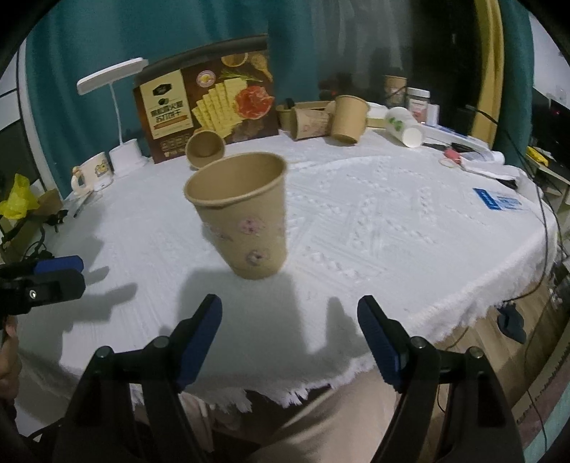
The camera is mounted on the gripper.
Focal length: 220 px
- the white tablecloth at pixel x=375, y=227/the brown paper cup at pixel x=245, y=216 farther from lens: white tablecloth
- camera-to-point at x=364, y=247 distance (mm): 193
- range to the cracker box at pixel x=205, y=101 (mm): 417
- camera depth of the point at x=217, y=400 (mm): 120
